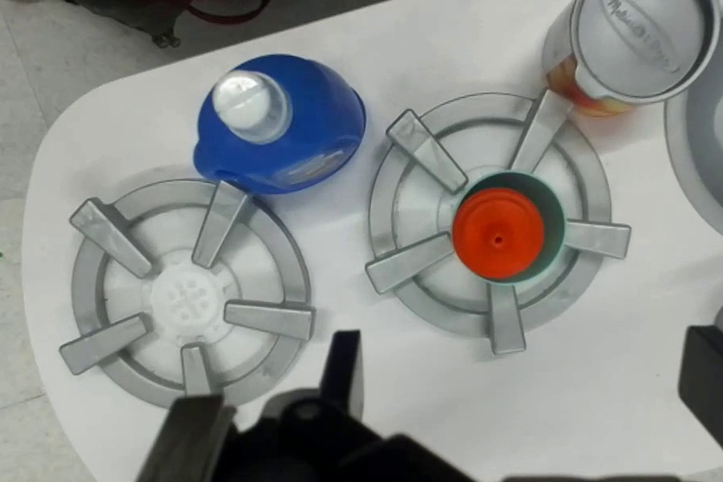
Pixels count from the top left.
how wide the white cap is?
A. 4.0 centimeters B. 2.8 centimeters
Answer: B
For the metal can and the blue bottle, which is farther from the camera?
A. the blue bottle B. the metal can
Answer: B
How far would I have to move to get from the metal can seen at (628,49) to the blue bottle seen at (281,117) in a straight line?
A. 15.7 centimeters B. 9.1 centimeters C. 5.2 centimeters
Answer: A
